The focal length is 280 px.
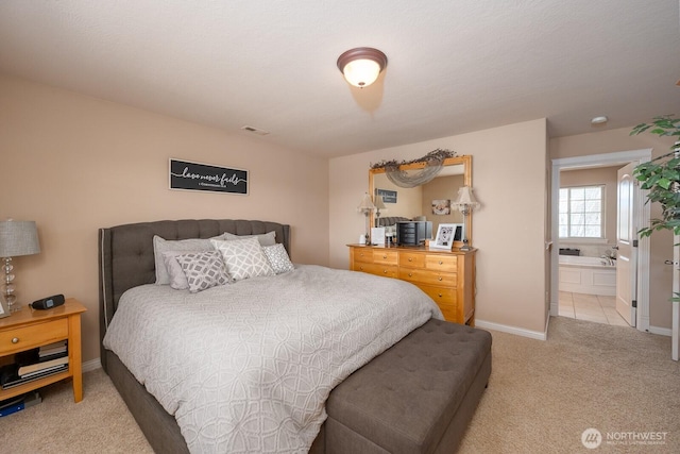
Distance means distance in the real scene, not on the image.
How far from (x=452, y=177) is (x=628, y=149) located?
1962mm

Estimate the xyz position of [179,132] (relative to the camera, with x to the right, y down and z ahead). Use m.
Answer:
(-1.70, -1.00, 2.99)

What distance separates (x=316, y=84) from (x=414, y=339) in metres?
2.06

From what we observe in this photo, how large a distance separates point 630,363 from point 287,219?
398 centimetres

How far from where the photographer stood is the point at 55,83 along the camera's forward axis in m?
2.22

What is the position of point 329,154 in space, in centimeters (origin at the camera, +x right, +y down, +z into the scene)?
(-16, -117, 457)

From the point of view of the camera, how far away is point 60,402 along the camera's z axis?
2000mm

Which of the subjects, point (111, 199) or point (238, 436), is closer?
point (238, 436)

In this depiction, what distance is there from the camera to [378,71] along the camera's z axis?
1872 mm

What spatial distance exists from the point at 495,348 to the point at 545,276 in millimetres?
1039

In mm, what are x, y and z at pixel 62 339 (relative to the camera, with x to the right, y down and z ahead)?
(-1908, 773, 1944)

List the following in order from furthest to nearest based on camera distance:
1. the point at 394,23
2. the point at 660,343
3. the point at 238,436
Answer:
1. the point at 660,343
2. the point at 394,23
3. the point at 238,436

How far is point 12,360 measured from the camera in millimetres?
2105

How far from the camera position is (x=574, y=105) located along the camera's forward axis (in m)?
2.64

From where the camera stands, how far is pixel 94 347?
2480 mm

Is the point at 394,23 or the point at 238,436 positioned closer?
the point at 238,436

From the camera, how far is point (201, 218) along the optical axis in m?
3.19

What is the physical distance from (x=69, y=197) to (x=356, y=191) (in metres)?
3.35

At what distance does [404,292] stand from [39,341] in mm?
2526

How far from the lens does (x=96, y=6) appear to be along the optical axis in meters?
1.43

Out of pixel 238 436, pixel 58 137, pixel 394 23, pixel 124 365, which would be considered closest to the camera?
pixel 238 436

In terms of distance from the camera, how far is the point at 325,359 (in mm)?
1477

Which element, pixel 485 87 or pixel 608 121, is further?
pixel 608 121
